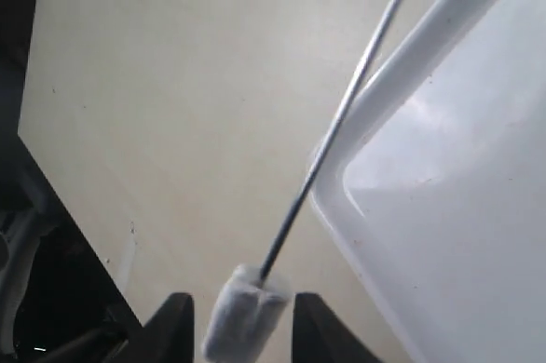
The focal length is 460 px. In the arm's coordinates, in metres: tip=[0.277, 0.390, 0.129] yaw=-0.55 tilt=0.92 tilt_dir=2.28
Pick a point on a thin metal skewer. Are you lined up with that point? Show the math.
Thin metal skewer: at (350, 95)
Spot straight below the gripper: (483, 258)
Gap right in the picture ≈ -0.075 m
Gap up in the picture ≈ 0.078 m
Picture right, in the arm's axes = (cos(yaw), sin(yaw)) = (cos(-0.55), sin(-0.55)) = (0.853, -0.523)
Picture up, in the arm's axes = (-sin(yaw), cos(yaw)) = (0.523, 0.853)
Move = gap right × picture right + gap up × picture up = -0.075 × (0.853, -0.523) + 0.078 × (0.523, 0.853) = (-0.023, 0.106) m
Target = tip + move = (0.277, 0.390) + (-0.023, 0.106) = (0.254, 0.496) m
Length of the move = √((-0.023)² + 0.106²) = 0.108 m
Lined up (within 0.02 m)? 0.108 ≥ 0.02, so no
